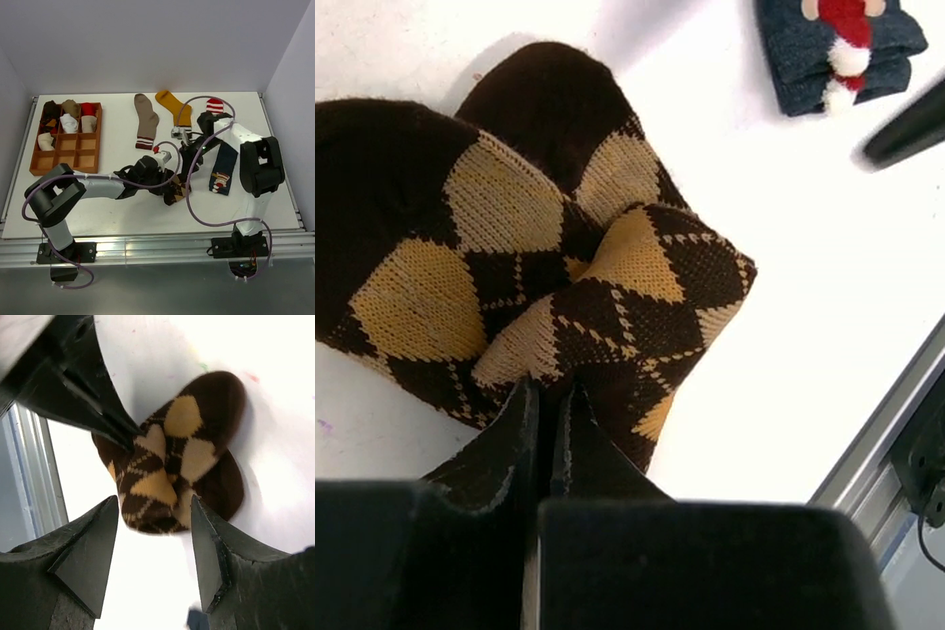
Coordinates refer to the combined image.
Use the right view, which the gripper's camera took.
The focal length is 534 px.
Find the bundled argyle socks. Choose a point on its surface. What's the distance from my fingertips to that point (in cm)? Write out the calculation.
Where the fingertips would meet: pixel (556, 392), depth ~ 14.9 cm
Bundled argyle socks: pixel (514, 271), depth ~ 14.8 cm
Ahead = object depth - fingertip depth = 14.8 - 14.9 = -0.1 cm
Right of the fingertips ~ -1.2 cm
Down from the fingertips ~ -3.4 cm
Distance = sqrt(ahead**2 + right**2 + down**2) = sqrt((-0.1)**2 + (-1.2)**2 + (-3.4)**2) = 3.6 cm
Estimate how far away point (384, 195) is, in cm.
12.4
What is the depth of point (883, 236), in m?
0.26
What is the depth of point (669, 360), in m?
0.14
